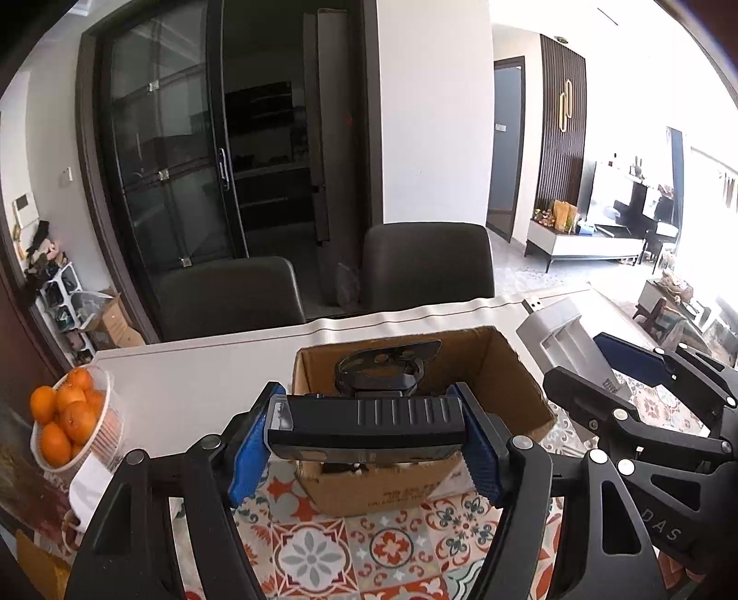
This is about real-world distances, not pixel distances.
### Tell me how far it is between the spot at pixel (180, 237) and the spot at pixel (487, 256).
1471 mm

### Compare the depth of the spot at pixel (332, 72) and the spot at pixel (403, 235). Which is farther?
The spot at pixel (332, 72)

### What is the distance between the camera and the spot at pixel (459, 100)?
1024 mm

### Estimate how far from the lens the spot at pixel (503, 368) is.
302 mm

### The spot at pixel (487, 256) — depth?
761 mm

